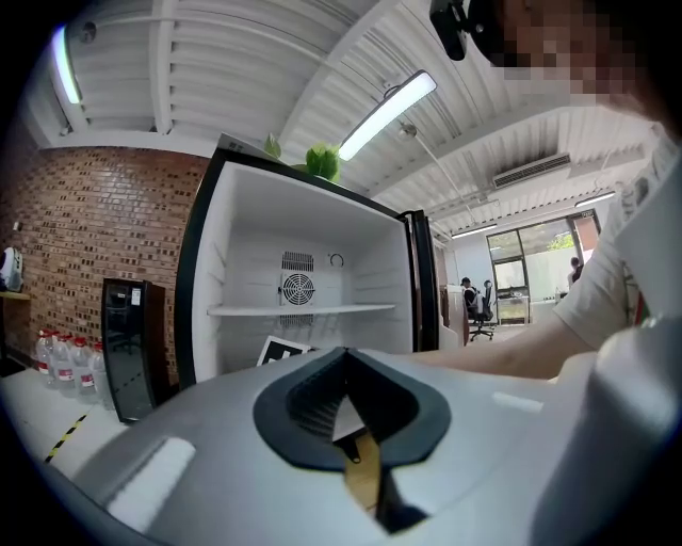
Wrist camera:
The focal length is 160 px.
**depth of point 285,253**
404 millimetres

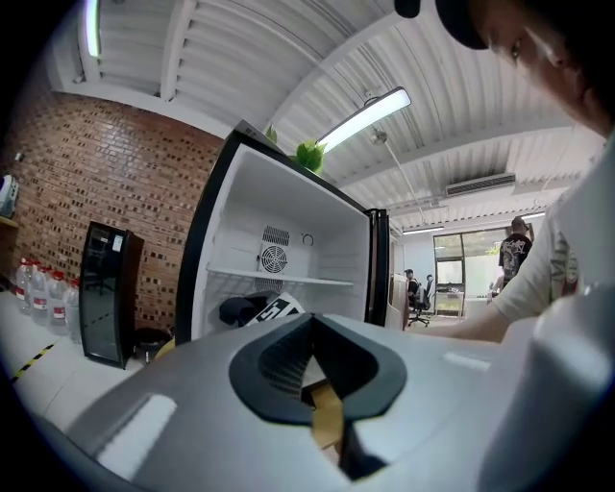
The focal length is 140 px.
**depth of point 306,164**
413 millimetres

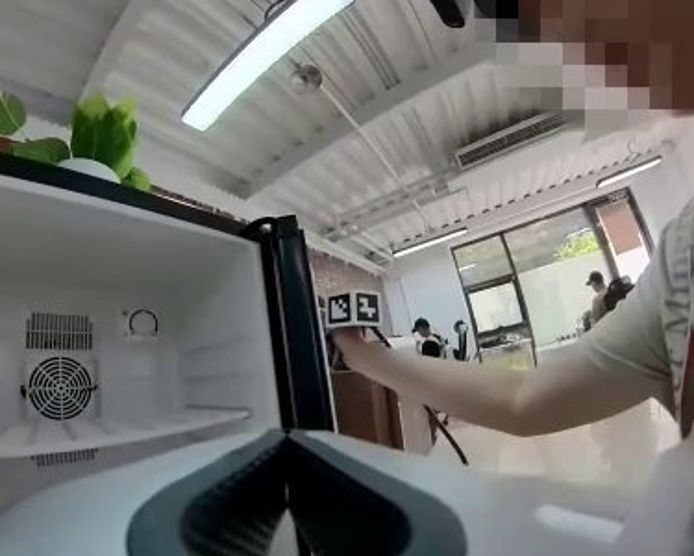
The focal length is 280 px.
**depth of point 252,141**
2239 millimetres

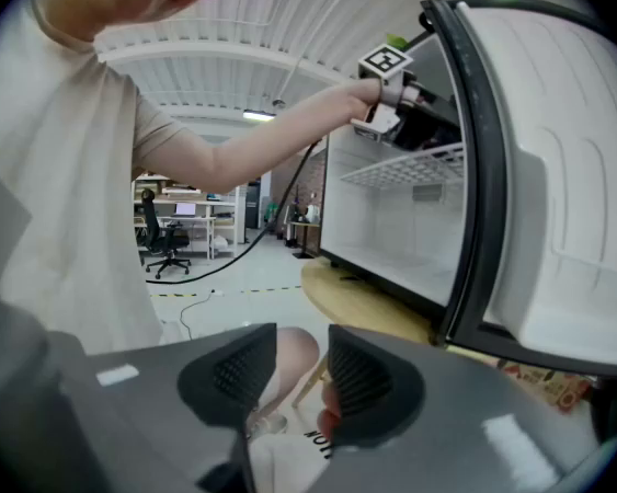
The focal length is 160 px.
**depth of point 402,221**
465 millimetres

